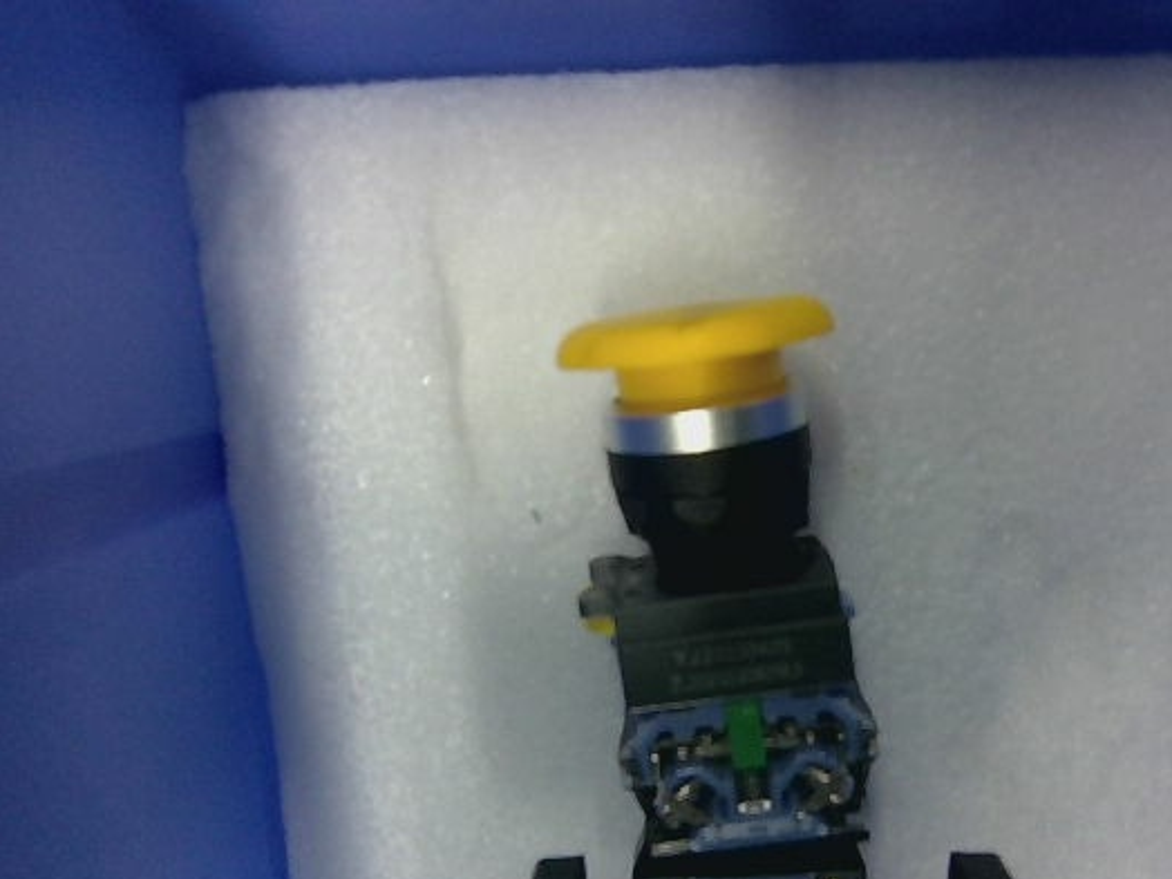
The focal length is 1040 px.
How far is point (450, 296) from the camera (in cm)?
16.3
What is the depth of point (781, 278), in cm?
16.3
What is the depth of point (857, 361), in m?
0.165
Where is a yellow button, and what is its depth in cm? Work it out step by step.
Pixel: (690, 356)
Edge pixels: (692, 308), (703, 406)
Span in the image = sqrt((703 - 692)**2 + (406 - 308)**2) = 99 px
Real span ~ 1.4 cm
Distance from the camera = focal length * real span / span in the image = 1040 * 1.4 / 99 = 14.7 cm
